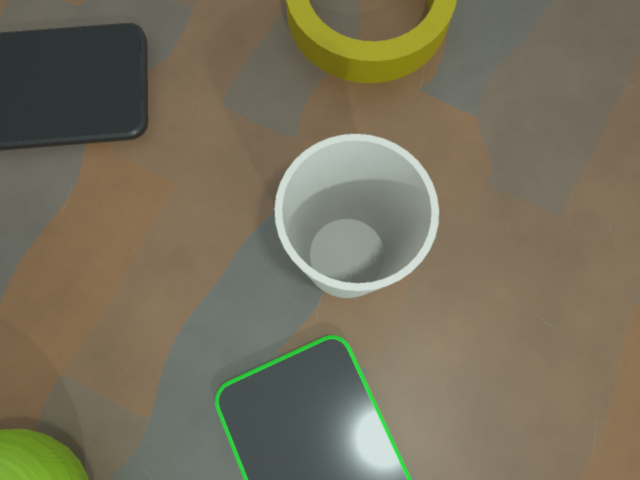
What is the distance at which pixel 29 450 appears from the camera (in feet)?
0.791

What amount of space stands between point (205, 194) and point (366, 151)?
0.380 feet

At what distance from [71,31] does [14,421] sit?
0.224 metres

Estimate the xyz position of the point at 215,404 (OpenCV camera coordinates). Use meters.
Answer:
(-0.053, 0.084, 0.288)

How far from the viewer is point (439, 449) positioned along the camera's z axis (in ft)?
0.947

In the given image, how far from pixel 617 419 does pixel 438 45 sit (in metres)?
0.231

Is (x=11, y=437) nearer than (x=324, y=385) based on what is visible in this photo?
Yes

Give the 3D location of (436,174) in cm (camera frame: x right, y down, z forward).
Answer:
(6.7, -3.8, 32.6)

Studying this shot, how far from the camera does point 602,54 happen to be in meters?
0.345

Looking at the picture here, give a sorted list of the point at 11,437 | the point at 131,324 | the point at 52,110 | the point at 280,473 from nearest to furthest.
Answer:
the point at 11,437, the point at 280,473, the point at 131,324, the point at 52,110

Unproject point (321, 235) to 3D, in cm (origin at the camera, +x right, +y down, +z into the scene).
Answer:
(0.1, -0.2, 31.2)

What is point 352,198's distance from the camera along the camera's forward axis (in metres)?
0.290

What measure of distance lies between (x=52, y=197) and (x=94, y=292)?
62 mm

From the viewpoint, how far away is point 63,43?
1.107 feet

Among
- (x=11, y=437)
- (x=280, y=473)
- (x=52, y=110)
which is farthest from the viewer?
(x=52, y=110)

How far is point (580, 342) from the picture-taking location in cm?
30.2

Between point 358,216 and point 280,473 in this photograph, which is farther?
point 358,216

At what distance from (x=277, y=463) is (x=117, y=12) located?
0.283 metres

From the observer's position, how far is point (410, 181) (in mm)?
245

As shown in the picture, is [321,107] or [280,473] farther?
[321,107]

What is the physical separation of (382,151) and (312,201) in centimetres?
4.9

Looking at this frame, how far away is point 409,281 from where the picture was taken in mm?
310

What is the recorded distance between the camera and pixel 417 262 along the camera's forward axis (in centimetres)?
22.5
